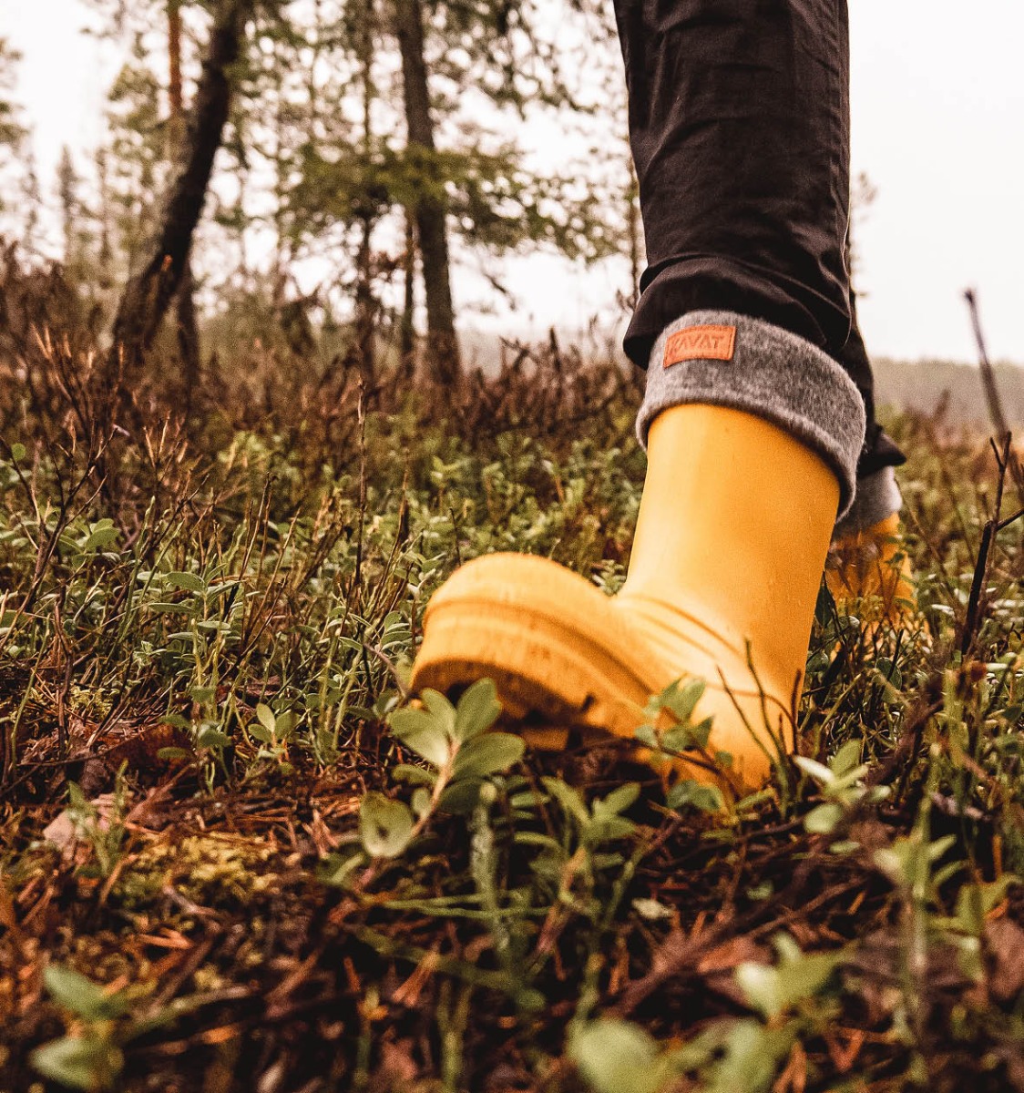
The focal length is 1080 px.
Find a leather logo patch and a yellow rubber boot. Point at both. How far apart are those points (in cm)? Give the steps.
Leather logo patch: at (701, 344), depth ~ 70.2 cm
Yellow rubber boot: at (668, 597), depth ~ 66.8 cm
Difference in the image plane ~ 16.5 cm
Depth difference = 70.2 - 66.8 = 3.4 cm
Total distance = sqrt(difference in the image plane**2 + depth difference**2) = sqrt(16.5**2 + 3.4**2) = 16.8 cm
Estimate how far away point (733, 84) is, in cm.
70.3
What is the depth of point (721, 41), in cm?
70.7
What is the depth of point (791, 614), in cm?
69.8
